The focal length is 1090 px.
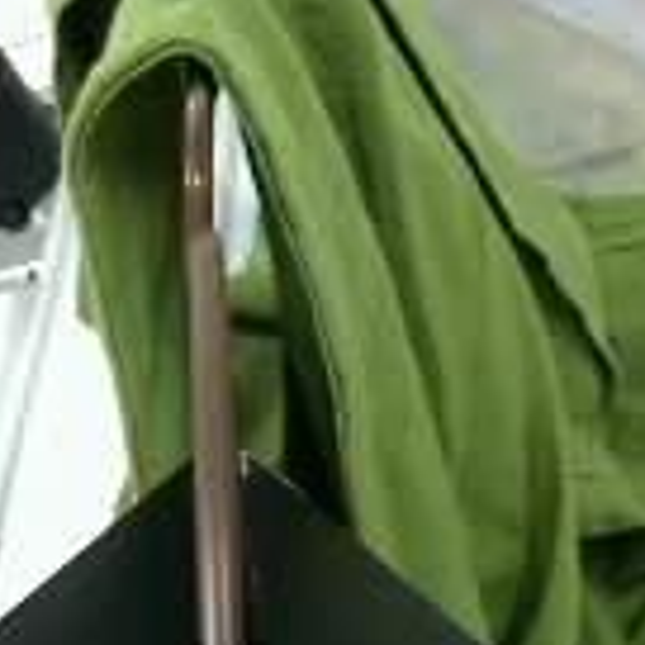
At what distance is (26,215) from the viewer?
2.284 feet

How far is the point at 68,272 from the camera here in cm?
65.6

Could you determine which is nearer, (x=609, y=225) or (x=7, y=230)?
(x=609, y=225)

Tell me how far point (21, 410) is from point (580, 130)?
329mm

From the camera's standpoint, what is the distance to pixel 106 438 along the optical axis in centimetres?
55.0

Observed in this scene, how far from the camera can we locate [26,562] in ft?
1.697

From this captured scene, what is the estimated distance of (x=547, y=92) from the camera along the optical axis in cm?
58.9

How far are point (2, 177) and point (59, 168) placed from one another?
0.046m

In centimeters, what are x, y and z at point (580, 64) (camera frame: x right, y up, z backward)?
(13.5, 13.6, -59.4)

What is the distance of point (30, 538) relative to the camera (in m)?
0.527

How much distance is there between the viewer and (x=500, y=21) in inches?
25.32

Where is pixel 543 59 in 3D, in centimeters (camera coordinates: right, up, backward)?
(11.8, 14.2, -60.8)

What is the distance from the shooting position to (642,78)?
0.569 metres

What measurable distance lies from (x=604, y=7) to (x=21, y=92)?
35.4cm

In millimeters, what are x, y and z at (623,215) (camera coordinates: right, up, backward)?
(112, 40, -421)

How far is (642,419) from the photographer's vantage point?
0.402 meters

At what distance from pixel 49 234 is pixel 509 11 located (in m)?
0.308

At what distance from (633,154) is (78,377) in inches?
12.06

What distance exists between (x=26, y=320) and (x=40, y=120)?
0.145 metres
